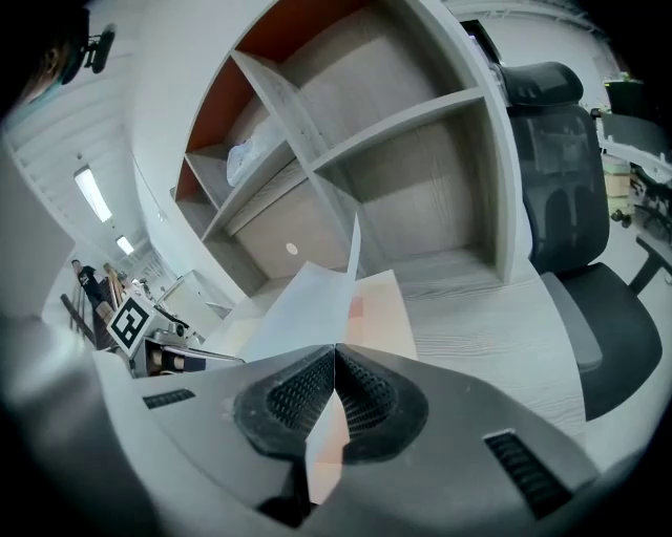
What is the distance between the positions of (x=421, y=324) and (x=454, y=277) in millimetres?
120

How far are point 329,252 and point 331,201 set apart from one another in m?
0.258

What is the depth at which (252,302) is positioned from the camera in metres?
0.631

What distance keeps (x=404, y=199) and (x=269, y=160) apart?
0.280m

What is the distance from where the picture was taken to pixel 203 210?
1.799ft

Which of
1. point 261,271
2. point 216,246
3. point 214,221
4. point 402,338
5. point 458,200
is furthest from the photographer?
point 261,271

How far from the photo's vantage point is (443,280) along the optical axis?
27.1 centimetres

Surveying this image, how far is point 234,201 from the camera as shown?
0.358 metres

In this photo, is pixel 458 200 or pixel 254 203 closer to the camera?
pixel 458 200

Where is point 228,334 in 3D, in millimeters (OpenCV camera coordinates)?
(-351, 218, 443)

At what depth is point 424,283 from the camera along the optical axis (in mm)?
290

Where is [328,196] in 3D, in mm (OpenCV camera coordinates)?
(-11, -115, 240)

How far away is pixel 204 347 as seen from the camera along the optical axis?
49.1cm

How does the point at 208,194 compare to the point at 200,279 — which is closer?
the point at 208,194

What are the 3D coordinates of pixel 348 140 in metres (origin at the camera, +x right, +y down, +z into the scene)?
(0.017, -0.165, 0.171)

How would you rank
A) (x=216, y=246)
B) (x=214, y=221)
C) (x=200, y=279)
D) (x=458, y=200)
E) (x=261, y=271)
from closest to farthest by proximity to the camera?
(x=458, y=200), (x=214, y=221), (x=216, y=246), (x=261, y=271), (x=200, y=279)

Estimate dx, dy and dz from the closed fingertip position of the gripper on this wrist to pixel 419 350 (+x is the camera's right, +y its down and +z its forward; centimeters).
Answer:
(13.0, 6.7, 9.2)

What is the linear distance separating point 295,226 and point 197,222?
46.5 cm

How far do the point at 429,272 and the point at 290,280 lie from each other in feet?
1.646

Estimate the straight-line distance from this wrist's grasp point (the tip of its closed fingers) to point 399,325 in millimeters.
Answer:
163

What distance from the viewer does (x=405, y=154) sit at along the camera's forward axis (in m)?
0.248

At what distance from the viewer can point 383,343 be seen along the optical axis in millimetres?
213

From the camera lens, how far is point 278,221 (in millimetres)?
493

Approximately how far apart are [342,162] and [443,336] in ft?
1.210

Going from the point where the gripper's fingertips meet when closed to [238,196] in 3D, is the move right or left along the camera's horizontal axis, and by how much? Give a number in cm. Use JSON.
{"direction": "left", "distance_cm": 23.1}

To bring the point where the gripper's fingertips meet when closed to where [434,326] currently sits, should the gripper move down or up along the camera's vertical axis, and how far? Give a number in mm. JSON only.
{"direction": "down", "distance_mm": 38}
